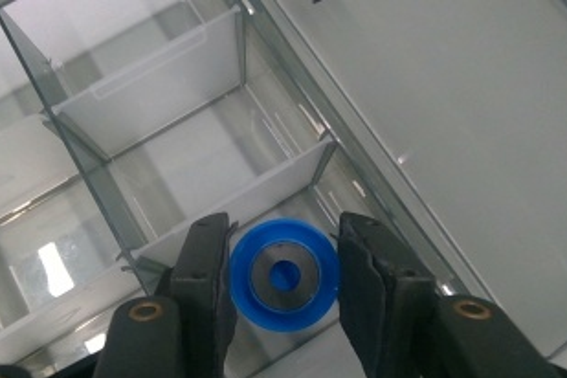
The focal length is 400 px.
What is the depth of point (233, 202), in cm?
10.7
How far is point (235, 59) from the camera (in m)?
0.138
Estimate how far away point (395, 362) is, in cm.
7.0
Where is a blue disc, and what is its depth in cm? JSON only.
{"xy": [279, 233], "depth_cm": 9.3}
